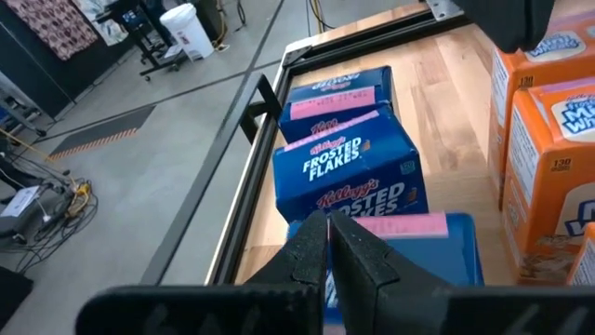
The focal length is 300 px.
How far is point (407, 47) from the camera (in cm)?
53.0
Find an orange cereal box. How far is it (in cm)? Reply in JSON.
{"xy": [581, 277], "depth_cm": 10.4}
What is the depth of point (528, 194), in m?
0.137
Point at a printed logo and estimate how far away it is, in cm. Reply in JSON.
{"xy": [562, 45], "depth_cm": 14.4}
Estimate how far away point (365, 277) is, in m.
0.064
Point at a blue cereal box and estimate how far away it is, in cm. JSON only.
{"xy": [325, 102], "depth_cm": 18.9}
